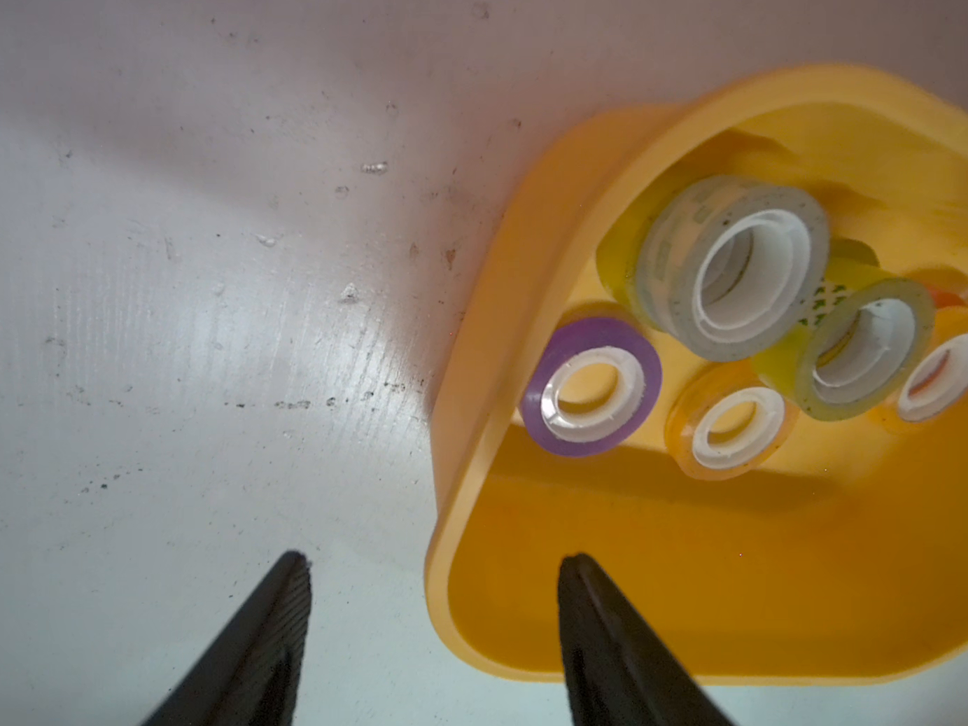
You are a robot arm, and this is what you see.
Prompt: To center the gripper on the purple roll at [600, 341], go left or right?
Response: right

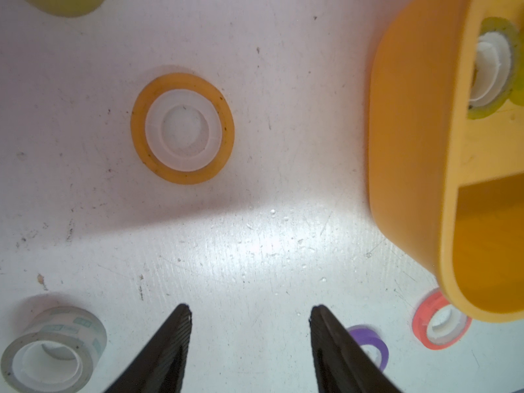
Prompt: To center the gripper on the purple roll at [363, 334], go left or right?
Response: right

